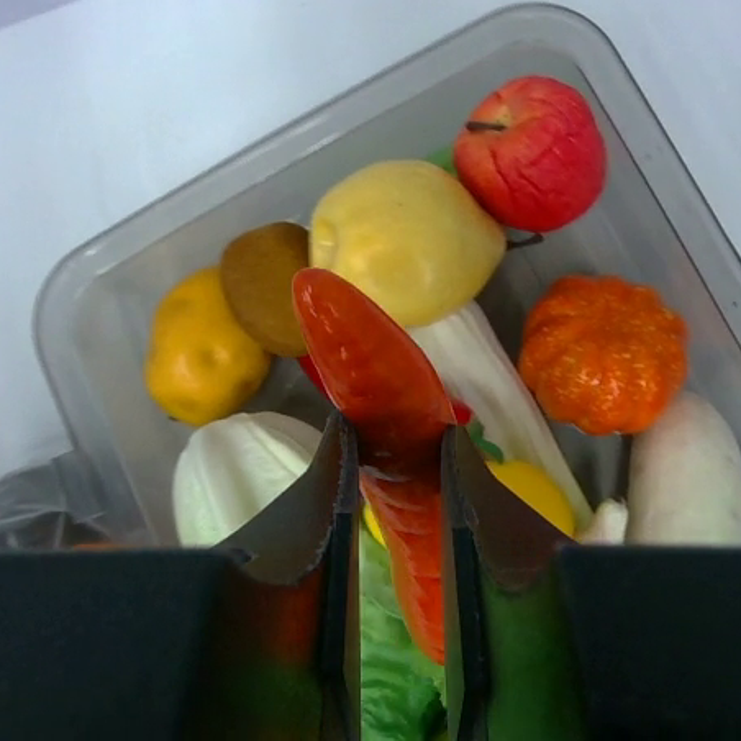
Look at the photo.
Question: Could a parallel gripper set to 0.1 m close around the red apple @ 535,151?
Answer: Yes.

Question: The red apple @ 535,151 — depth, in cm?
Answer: 27.2 cm.

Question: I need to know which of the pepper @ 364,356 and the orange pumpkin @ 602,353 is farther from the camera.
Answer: The orange pumpkin.

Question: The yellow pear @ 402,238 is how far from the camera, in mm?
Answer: 261 mm.

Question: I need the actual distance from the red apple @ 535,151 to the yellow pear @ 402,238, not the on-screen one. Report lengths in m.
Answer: 0.069 m.

